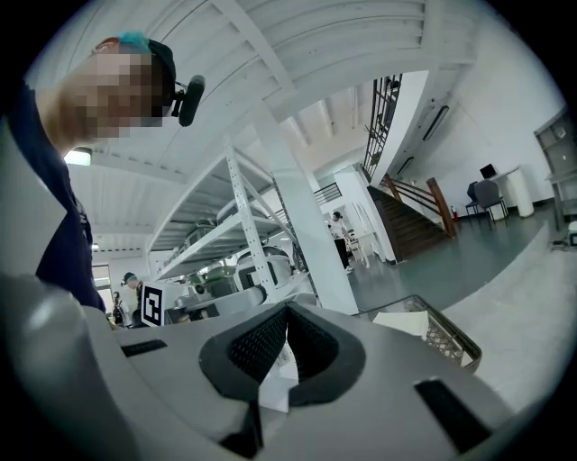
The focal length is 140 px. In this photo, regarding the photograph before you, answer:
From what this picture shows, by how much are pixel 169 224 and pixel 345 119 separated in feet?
24.596

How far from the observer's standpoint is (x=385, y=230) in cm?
232.7

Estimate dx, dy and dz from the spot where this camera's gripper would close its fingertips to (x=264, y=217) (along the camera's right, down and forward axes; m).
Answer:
(-0.172, -0.158, 0.870)

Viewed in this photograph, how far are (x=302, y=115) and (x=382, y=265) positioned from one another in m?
5.851

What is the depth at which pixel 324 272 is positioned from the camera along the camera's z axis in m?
0.899

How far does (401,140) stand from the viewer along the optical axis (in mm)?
2124

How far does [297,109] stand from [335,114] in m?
5.428

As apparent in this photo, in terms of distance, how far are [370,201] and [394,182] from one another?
8.434 ft

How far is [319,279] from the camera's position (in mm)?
902

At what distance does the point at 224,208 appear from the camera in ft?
2.953

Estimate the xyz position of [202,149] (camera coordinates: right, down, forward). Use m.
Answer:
(-1.144, -1.084, 1.452)

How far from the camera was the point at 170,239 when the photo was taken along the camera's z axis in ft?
4.193

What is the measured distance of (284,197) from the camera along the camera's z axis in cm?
100.9

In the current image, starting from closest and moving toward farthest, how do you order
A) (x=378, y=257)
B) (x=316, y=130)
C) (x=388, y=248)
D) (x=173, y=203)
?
1. (x=173, y=203)
2. (x=388, y=248)
3. (x=378, y=257)
4. (x=316, y=130)

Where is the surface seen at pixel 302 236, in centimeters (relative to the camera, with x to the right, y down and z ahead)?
(9.5, 3.2, 95.4)

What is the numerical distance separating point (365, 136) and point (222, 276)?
8253mm

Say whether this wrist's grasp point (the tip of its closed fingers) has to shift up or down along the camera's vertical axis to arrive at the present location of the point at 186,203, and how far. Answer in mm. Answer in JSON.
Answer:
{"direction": "up", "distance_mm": 281}

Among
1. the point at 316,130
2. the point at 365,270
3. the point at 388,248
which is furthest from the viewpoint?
the point at 316,130

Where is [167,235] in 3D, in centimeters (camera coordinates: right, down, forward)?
(-131.4, 3.9, 117.4)

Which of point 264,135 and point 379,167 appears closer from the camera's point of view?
point 264,135

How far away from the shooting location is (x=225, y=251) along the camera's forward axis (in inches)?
49.51

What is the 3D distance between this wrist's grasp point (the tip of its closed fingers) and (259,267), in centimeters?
47.9

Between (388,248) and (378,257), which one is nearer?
(388,248)

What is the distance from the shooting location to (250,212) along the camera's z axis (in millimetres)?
607

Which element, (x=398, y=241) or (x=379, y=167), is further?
(x=379, y=167)

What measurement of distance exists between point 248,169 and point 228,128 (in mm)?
1014

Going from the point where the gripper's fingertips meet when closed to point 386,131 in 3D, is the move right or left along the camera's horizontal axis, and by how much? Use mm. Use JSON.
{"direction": "right", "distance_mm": 2718}
